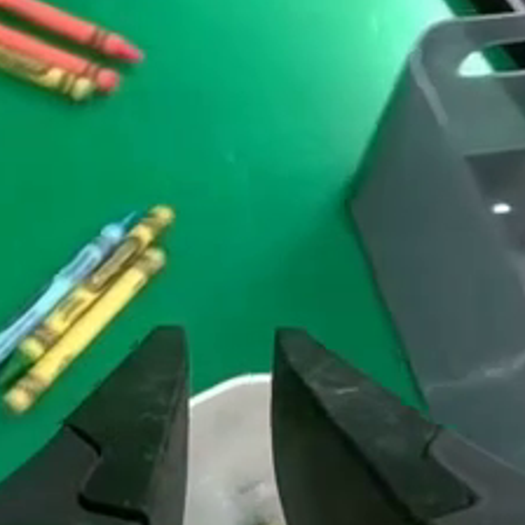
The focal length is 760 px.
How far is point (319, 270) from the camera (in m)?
0.300
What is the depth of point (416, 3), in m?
0.385
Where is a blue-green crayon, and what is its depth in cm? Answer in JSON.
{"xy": [1, 343], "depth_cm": 25.6}
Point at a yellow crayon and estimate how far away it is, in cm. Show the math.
Position in the image: (31, 385)
Opposite edges: (9, 408), (161, 252)
Size in pixels = sqrt((161 - 9)^2 + (408 - 252)^2) = 218 px
Real size ≈ 7.8 cm
Distance = focal length * real size / size in pixels = 760 * 7.8 / 218 = 27.2 cm
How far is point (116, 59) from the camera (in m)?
0.332
